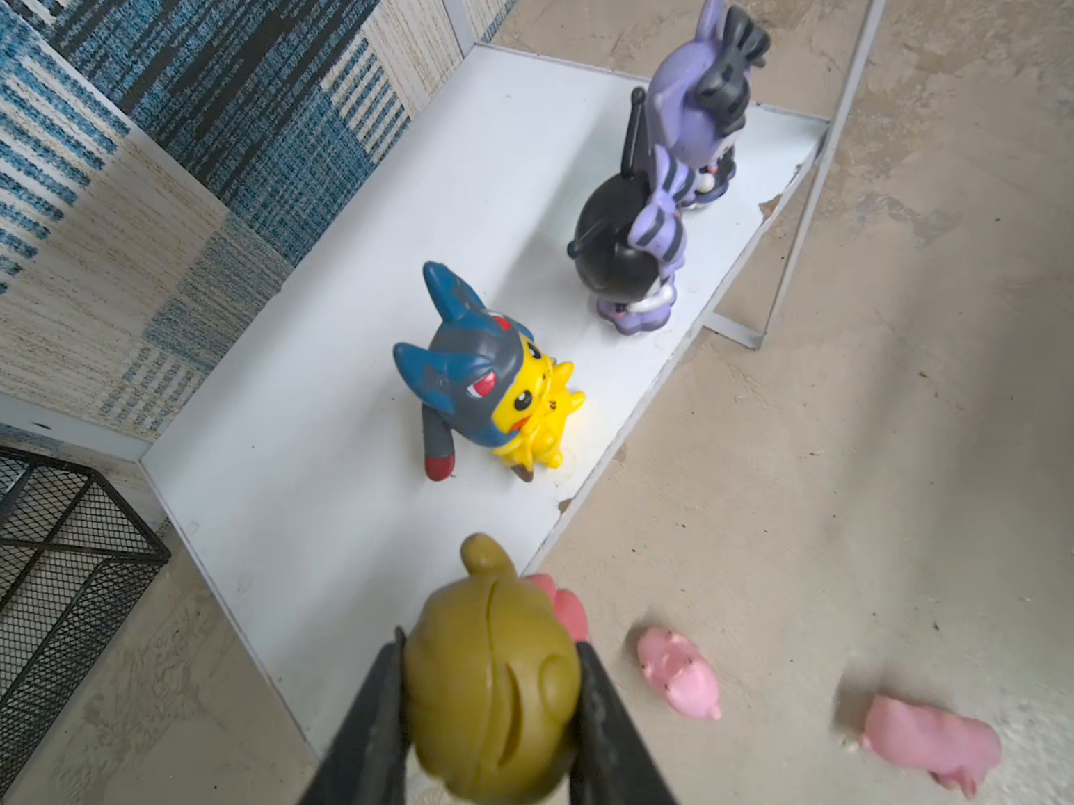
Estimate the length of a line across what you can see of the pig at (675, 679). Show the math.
True size ≈ 2.8 cm
Edges: (659, 692), (704, 659)
Apparent size = √((704 − 659)² + (692 − 659)²) = 56 px
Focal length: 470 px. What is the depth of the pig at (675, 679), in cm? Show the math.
Distance = focal length × true size / apparent size = 470 × 2.8 / 56 = 23.5 cm
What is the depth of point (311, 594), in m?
0.183
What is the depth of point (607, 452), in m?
0.168
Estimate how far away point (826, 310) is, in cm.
31.5
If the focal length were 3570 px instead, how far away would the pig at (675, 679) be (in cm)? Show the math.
Distance = focal length × true size / apparent size = 3570 × 2.8 / 56 = 178.5 cm
